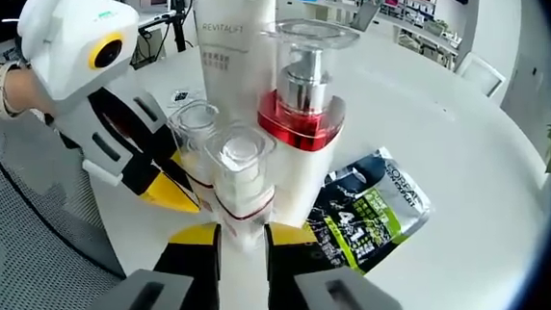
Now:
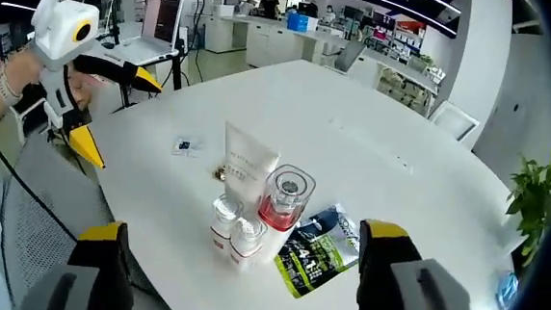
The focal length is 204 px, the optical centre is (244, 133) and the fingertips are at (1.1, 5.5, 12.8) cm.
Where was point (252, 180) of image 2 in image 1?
[241, 56]
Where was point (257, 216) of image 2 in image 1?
[256, 126]
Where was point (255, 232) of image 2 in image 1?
[253, 154]
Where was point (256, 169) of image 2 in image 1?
[245, 33]
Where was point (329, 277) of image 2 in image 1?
[385, 252]
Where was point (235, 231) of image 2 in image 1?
[218, 166]
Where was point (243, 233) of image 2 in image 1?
[230, 164]
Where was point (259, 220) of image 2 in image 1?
[260, 132]
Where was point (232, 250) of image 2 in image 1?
[222, 210]
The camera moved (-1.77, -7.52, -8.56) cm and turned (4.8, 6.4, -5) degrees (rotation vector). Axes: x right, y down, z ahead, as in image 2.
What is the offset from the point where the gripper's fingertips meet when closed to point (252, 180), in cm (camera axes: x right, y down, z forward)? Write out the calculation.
In image 1: (241, 56)
Lens distortion: small
Without the rotation = (241, 56) rotated by (-4.8, -6.4, 5) degrees = (224, 74)
Disparity in y = 74 - 180 = -106 px
Pixels from centre = 74 - 133 = -59 px
Depth = (focal length * move down - pixels from centre * move ahead) / disparity = (204 * (-7.52) - (-59) * (-8.56)) / (-106) = (-1534.08 - 505.04) / (-106) = -2039.12 / (-106) = 19.2 cm
Right of the camera = (x - centre x) * depth / focal length = (252 - 244) * 19.2 / 204 = 0.8 cm
Down from the camera = (y - centre y) * depth / focal length = (180 - 133) * 19.2 / 204 = 4.4 cm
Offset = (right, down, depth) - fingertips = (0.8, 4.4, 19.2) - (1.1, 5.5, 12.8) = (-0.3, -1.1, 6.4) cm
Between the fingers? no
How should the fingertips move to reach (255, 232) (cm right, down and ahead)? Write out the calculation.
In image 1: (253, 154)
Lens distortion: too large to triangulate
Estimated depth ≈ 17.2 cm
Right of the camera ≈ 1.0 cm
Down from the camera ≈ 9.1 cm
Offset = (right, down, depth) - fingertips = (1.0, 9.1, 17.2) - (1.1, 5.5, 12.8) = (-0.1, 3.6, 4.4) cm
Between the fingers? no
